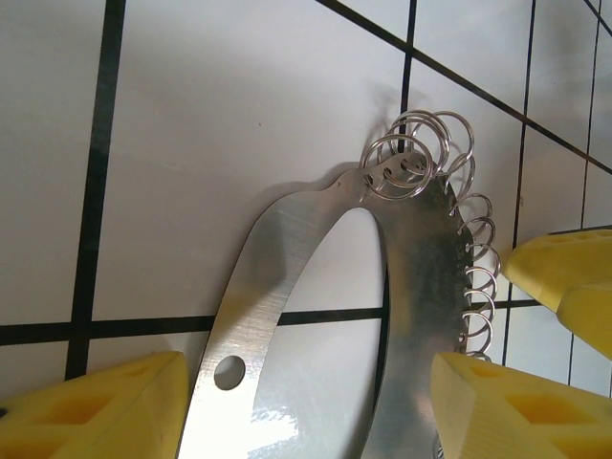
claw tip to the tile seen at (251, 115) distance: 0.069 metres.
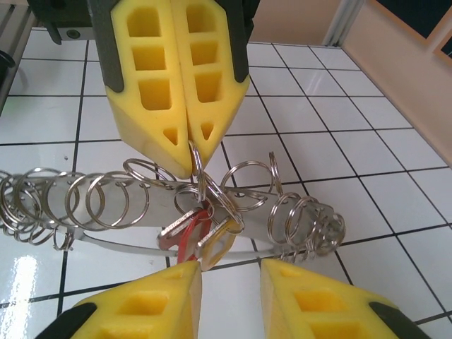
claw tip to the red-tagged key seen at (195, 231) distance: 0.030 metres.
